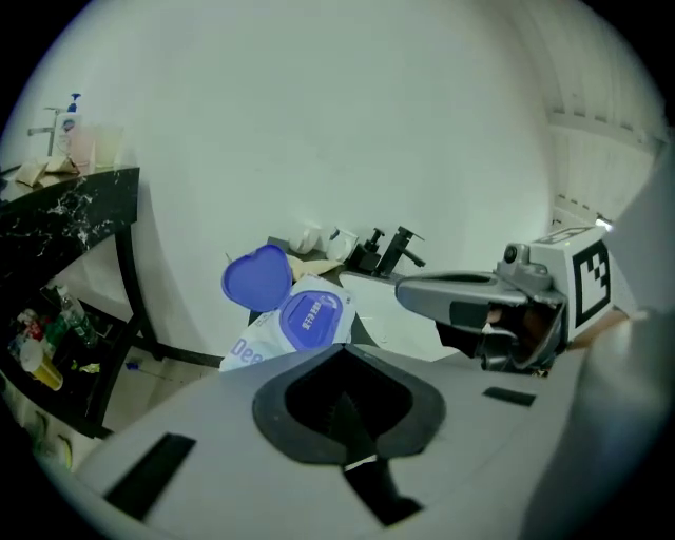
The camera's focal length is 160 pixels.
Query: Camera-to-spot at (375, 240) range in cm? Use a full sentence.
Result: The spot at (375, 240) appears at a camera distance of 49.6 cm.
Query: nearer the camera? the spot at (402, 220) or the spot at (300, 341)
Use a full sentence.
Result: In the depth comparison of the spot at (402, 220) and the spot at (300, 341), the closer one is the spot at (300, 341).
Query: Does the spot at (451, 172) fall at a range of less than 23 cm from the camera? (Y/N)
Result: N
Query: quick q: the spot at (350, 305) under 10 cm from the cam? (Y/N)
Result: N
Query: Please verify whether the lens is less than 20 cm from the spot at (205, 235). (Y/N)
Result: N
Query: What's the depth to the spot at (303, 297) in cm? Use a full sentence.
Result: The z-distance from the camera to the spot at (303, 297) is 19.9 cm.
